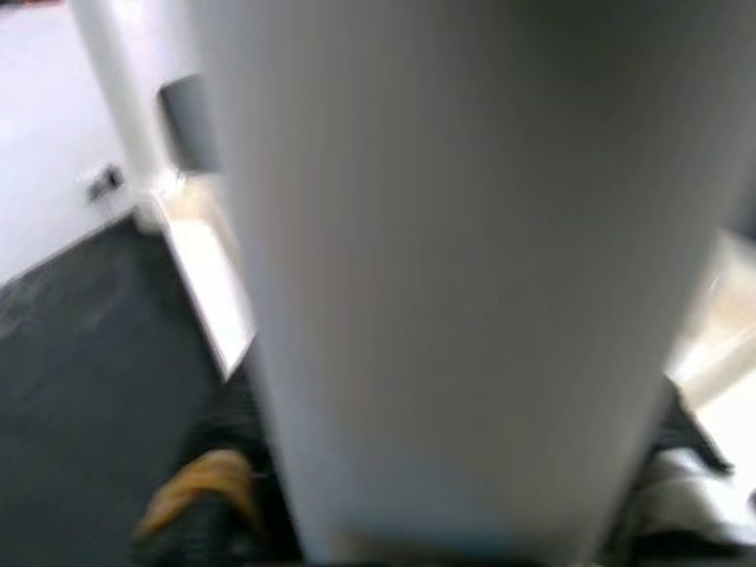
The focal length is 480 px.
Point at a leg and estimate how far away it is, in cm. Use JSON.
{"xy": [460, 273], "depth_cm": 4.2}
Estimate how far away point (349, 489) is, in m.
0.060
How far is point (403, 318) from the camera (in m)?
0.046
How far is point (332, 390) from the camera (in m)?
0.052
